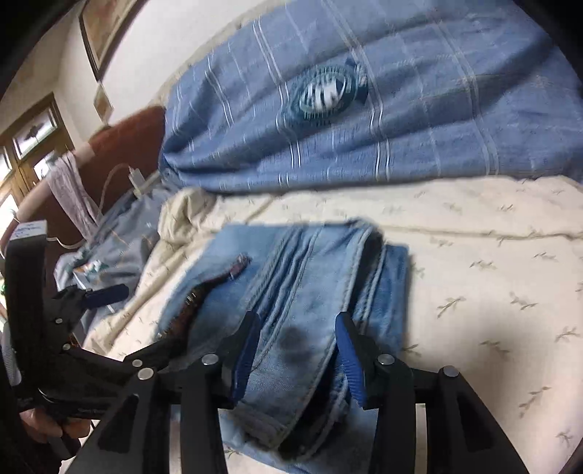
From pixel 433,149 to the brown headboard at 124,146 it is 106.8 cm.
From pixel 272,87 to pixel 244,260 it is 36.5 cm.
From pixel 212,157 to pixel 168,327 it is 38.1 cm.
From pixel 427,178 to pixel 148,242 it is 53.0 cm.
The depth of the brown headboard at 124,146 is 66.2 cm.
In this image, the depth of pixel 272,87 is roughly 34.1 cm.
